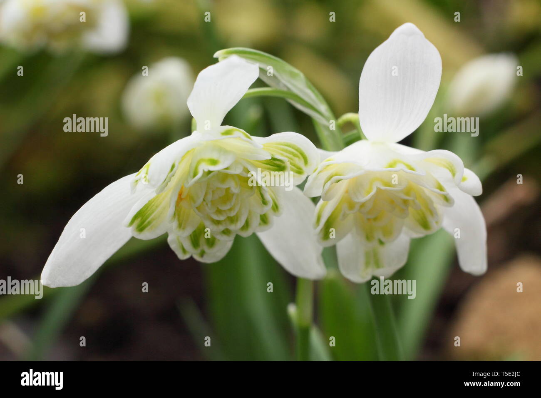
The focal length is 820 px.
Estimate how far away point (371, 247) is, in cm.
11.9
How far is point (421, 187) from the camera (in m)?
0.12
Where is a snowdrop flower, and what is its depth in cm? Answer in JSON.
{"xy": [201, 192], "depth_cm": 11.1}
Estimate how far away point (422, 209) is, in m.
0.12
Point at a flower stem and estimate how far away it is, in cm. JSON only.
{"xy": [304, 318], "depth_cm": 13.1}
